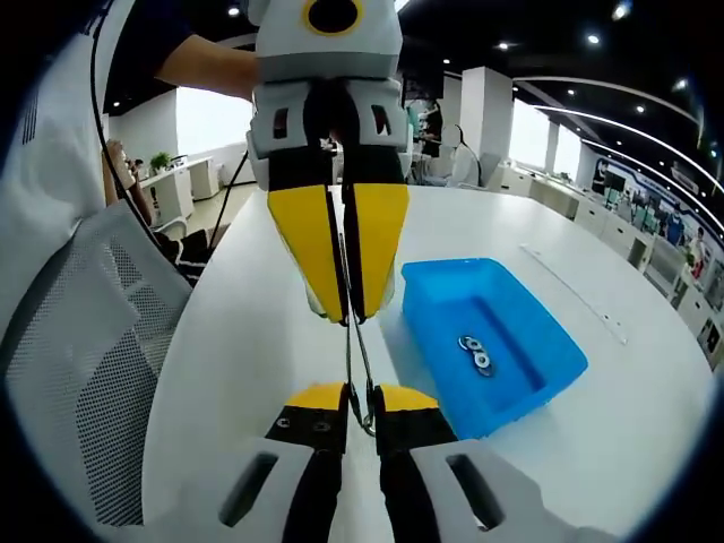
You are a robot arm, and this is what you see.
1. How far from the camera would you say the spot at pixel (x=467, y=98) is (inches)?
121.3 inches, roughly.
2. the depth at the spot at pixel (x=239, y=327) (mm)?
Approximately 218 millimetres.
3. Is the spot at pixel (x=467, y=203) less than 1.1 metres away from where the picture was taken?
yes
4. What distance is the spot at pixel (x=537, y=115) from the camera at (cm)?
The spot at pixel (x=537, y=115) sits about 337.1 centimetres away.
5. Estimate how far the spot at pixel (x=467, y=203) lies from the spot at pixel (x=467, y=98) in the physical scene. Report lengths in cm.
Roughly 410.6 centimetres in a straight line.
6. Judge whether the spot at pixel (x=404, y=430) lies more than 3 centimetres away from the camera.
yes
